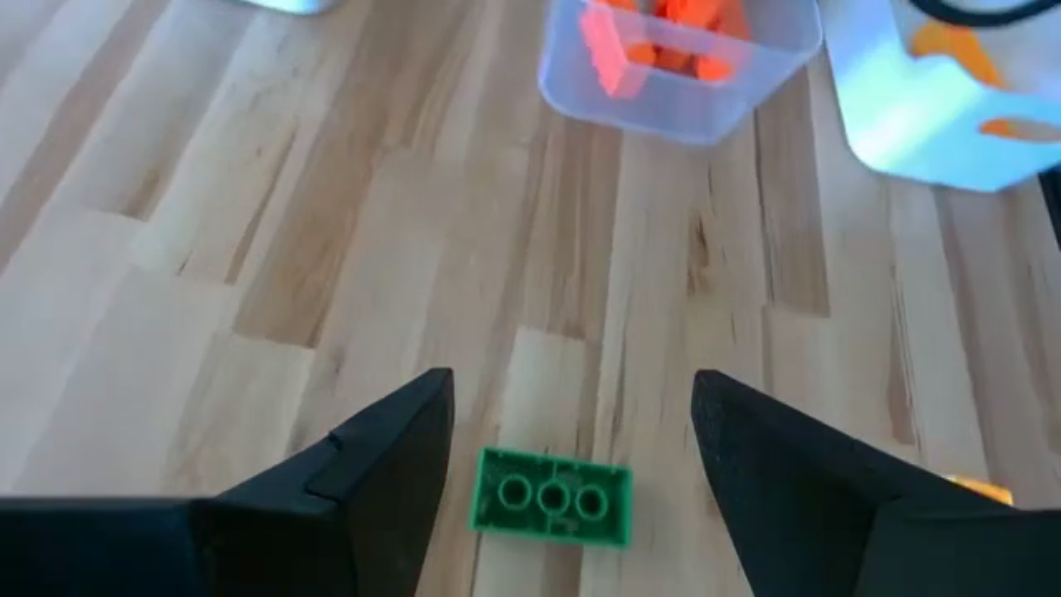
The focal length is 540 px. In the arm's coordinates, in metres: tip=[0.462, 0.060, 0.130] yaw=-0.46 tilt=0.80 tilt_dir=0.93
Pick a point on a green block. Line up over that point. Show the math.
Green block: at (552, 496)
Where the gripper would land: (507, 474)
Error right in the picture ~ 0.020 m
Error up in the picture ~ -0.008 m
Picture right, in the arm's axes = (cos(yaw), sin(yaw)) = (cos(-0.46), sin(-0.46)) = (0.896, -0.444)
Picture up, in the arm's axes = (-sin(yaw), cos(yaw)) = (0.444, 0.896)
Move = error right * picture right + error up * picture up = 0.020 * (0.896, -0.444) + (-0.008) * (0.444, 0.896) = (0.014, -0.016) m
Goal = tip + move = (0.462, 0.060) + (0.014, -0.016) = (0.476, 0.044) m
Distance to move = sqrt(0.014**2 + (-0.016)**2) = 0.021 m
Already lined up (within 0.02 m)? 0.021 >= 0.02, so no
